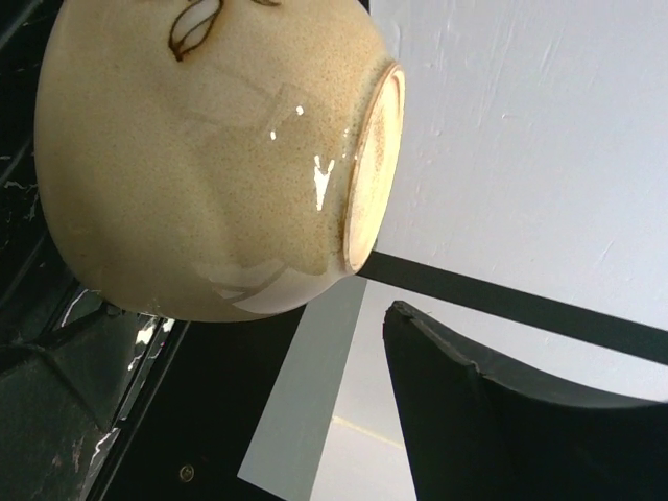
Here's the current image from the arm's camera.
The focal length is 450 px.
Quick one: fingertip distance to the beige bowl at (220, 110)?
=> Roughly 76 mm.
